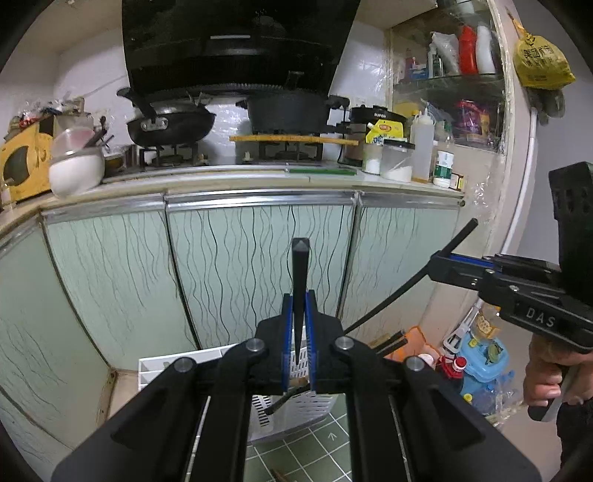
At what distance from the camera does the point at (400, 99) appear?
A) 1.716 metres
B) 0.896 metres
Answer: B
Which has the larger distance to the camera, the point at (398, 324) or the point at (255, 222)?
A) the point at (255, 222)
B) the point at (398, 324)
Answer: B
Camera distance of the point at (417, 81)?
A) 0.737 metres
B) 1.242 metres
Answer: A
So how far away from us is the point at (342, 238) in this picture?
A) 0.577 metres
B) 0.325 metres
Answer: A
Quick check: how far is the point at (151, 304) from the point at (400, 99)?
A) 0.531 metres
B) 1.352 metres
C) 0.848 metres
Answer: B
